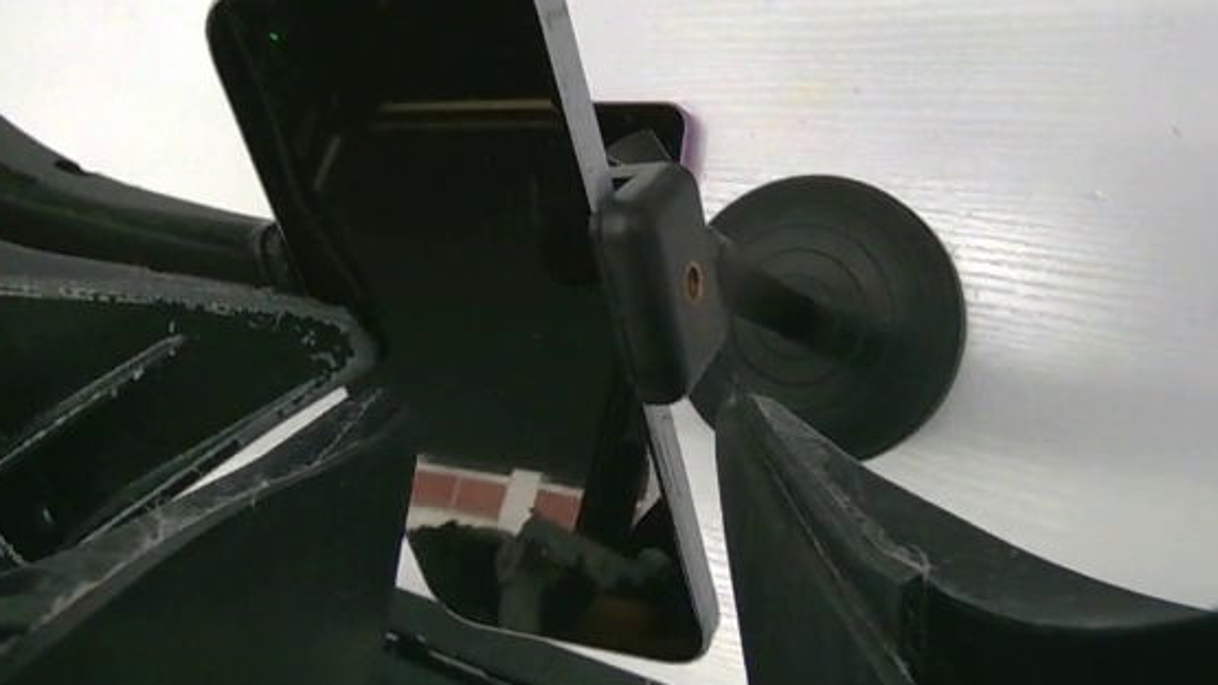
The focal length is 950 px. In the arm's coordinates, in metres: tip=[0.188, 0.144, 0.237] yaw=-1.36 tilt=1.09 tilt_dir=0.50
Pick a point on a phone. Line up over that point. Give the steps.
Phone: pixel (396, 55)
Spot straight below the gripper: (620, 410)
Error right in the picture ≈ -0.022 m
Error up in the picture ≈ 0.056 m
Picture right, in the arm's axes = (cos(yaw), sin(yaw)) = (cos(-1.36), sin(-1.36)) = (0.209, -0.978)
Picture up, in the arm's axes = (-sin(yaw), cos(yaw)) = (0.978, 0.209)
Move = error right * picture right + error up * picture up = -0.022 * (0.209, -0.978) + 0.056 * (0.978, 0.209) = (0.050, 0.033) m
Goal = tip + move = (0.188, 0.144) + (0.050, 0.033) = (0.238, 0.177) m
Length of the move = sqrt(0.050^2 + 0.033^2) = 0.060 m
Already lined up (within 0.02 m)? 0.060 >= 0.02, so no
